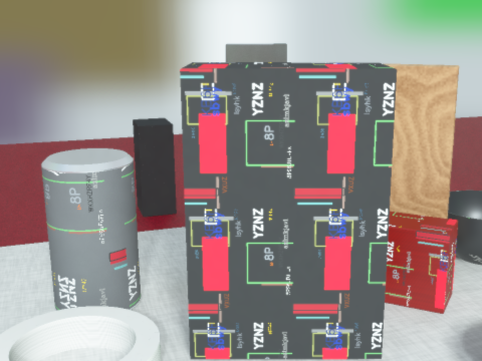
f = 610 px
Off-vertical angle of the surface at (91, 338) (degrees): 0
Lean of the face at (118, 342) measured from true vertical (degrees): 0
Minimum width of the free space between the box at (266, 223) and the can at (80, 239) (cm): 5.4
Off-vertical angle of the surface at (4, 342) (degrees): 90
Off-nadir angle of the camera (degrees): 75
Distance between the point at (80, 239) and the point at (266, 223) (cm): 14.5
